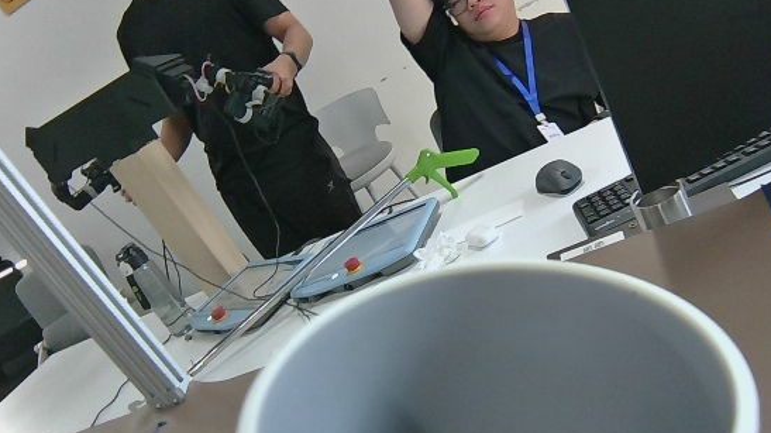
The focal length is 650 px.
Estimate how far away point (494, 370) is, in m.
0.149
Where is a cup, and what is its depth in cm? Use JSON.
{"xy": [506, 415], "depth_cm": 15.2}
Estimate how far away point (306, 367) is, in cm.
12.4
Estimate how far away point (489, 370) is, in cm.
14.9
